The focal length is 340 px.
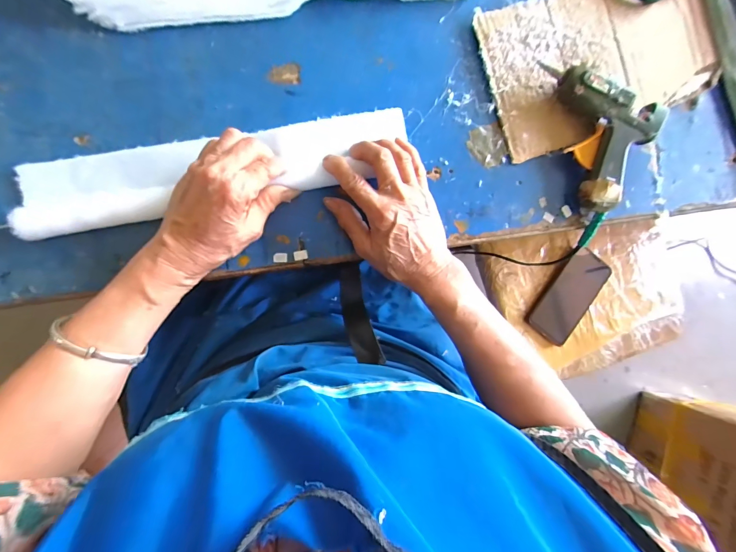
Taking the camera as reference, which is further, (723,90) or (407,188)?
(723,90)

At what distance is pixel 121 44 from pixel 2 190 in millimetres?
159

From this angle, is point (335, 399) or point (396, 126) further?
point (396, 126)

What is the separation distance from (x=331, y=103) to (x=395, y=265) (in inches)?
6.51

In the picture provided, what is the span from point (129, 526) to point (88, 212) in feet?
0.78

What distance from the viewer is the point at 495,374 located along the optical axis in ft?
1.01

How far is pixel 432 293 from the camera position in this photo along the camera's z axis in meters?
0.30

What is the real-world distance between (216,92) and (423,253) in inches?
9.33

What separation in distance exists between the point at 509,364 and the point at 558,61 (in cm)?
30.7

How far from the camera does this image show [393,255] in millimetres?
293

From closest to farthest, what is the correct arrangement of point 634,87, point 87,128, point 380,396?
point 380,396 → point 87,128 → point 634,87

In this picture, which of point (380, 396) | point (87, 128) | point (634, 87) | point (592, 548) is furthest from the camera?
point (634, 87)

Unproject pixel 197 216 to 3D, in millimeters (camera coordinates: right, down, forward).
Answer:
(-127, -45, 251)

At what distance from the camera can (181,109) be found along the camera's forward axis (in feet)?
0.98

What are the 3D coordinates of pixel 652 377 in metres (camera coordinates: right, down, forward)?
(1.013, 0.363, 1.196)

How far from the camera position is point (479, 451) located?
18.6cm

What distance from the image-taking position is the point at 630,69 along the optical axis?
0.35 m

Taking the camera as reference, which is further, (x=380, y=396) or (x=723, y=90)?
(x=723, y=90)

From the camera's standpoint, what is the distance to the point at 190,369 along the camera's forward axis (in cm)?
35.7

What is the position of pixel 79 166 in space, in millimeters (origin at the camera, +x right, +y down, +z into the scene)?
(-246, -93, 286)

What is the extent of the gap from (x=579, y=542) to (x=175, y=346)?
398mm

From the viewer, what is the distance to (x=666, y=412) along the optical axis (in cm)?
102.7

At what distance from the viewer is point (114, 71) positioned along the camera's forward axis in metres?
0.29
